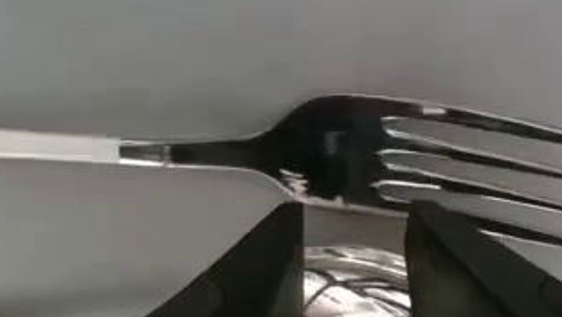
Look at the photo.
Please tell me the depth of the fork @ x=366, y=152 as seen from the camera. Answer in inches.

about 4.8 inches

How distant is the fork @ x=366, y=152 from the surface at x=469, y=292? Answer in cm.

about 5.1 centimetres

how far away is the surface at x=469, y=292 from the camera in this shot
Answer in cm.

about 7.4 centimetres

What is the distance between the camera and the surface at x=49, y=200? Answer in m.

about 0.134 metres

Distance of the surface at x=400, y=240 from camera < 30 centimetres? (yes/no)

yes

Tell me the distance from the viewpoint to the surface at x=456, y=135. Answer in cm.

about 12.2 centimetres

